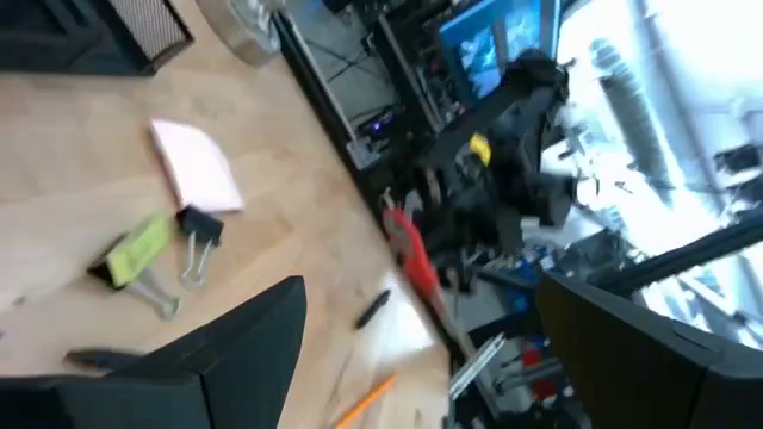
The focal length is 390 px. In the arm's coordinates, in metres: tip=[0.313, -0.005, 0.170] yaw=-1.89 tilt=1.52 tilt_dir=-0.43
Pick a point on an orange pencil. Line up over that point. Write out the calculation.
Orange pencil: pixel (383, 387)
Spot straight below the gripper: below the picture
Gap right in the picture ≈ 0.257 m
Gap up in the picture ≈ 0.211 m
Picture right, in the arm's axes = (cos(yaw), sin(yaw)) = (cos(-1.89), sin(-1.89)) = (-0.314, -0.949)
Picture up, in the arm's axes = (-sin(yaw), cos(yaw)) = (0.949, -0.314)
Move = gap right × picture right + gap up × picture up = 0.257 × (-0.314, -0.949) + 0.211 × (0.949, -0.314) = (0.120, -0.310) m
Target = tip + move = (0.313, -0.005) + (0.120, -0.310) = (0.433, -0.315) m
Length of the move = √(0.120² + (-0.310)²) = 0.332 m
Lined up before the move (within 0.02 m)? 0.332 ≥ 0.02, so no
